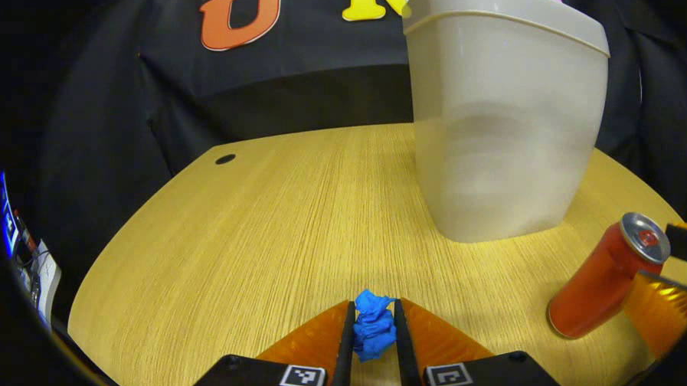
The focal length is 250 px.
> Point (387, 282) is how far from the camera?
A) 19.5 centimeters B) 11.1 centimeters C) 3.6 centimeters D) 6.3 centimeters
A
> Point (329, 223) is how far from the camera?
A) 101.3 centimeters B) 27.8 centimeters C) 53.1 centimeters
B
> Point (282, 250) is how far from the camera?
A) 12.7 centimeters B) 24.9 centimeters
B
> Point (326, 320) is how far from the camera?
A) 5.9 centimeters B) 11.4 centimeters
B
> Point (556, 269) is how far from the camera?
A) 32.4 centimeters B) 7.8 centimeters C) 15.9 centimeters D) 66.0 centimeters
C
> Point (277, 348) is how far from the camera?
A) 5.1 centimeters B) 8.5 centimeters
B
